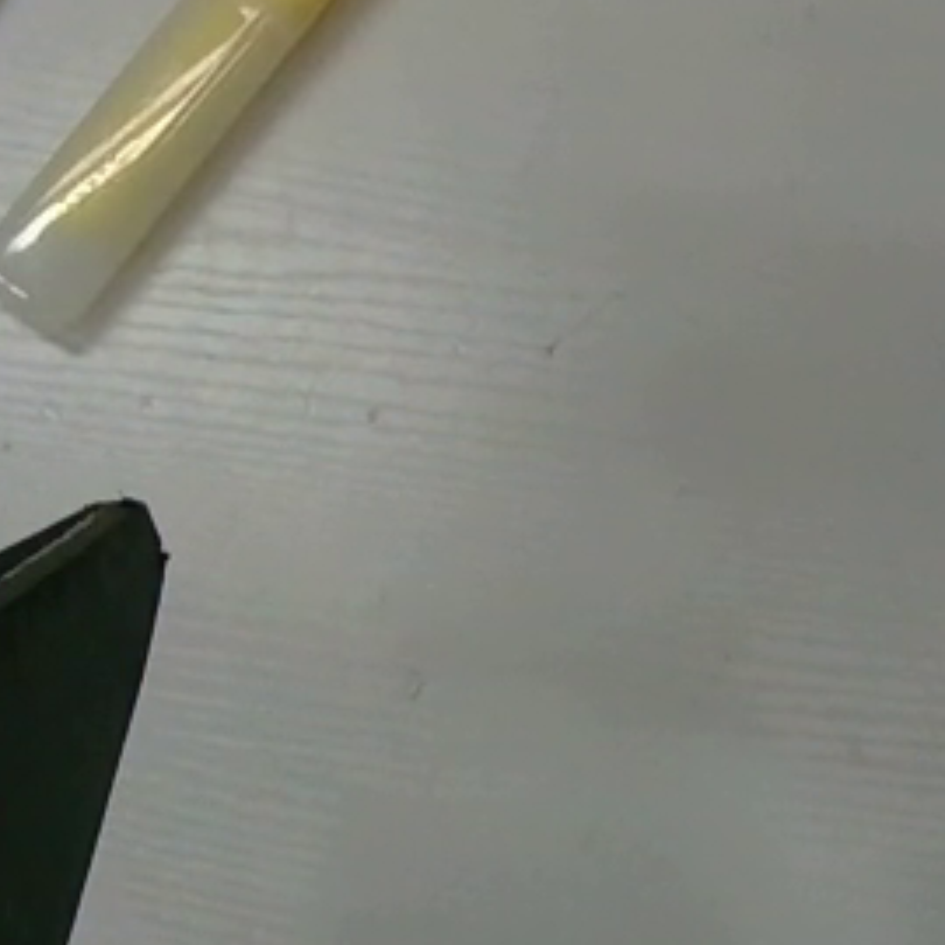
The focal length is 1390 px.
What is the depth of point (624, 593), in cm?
25.3
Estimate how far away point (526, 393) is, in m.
0.263
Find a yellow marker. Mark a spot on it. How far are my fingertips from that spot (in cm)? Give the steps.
Where the fingertips would meet: at (555, 537), depth: about 14.9 cm
Yellow marker: at (96, 201), depth: about 26.0 cm
Forward = object depth - fingertip depth = 26.0 - 14.9 = 11.1 cm
Right of the fingertips: about -8.6 cm
Down from the fingertips: about -4.8 cm
Straight-line distance = sqrt(forward^2 + right^2 + down^2) = sqrt(11.1^2 + (-8.6)^2 + (-4.8)^2) = 14.8 cm
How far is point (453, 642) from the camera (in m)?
0.251
